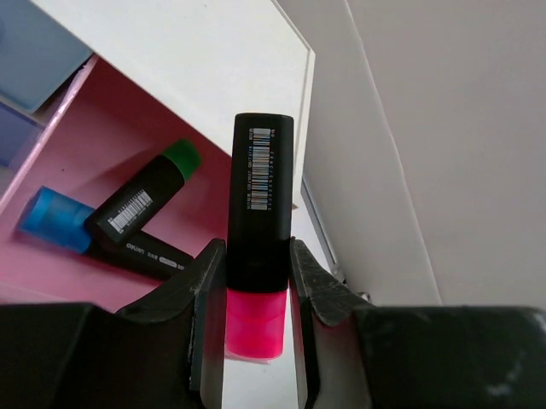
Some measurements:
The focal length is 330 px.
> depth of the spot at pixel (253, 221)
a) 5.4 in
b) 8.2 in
a) 5.4 in
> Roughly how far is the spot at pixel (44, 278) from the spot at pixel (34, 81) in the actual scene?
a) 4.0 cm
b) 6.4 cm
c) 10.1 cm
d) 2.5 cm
c) 10.1 cm
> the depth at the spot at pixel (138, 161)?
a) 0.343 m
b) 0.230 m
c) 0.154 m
b) 0.230 m
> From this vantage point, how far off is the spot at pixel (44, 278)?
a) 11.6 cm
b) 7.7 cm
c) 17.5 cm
c) 17.5 cm
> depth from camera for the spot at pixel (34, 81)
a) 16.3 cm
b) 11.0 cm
a) 16.3 cm
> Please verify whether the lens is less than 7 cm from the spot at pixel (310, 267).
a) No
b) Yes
a) No
